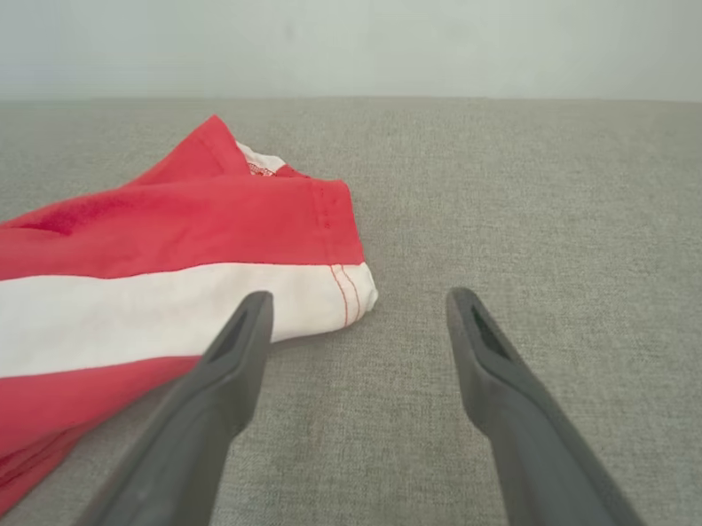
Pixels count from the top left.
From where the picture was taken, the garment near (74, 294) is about 163 mm away.
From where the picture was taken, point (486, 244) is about 221 mm away.
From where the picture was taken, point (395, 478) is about 150 mm away.
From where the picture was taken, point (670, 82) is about 462 mm away.
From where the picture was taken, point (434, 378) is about 173 mm away.
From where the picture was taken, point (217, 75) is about 532 mm away.
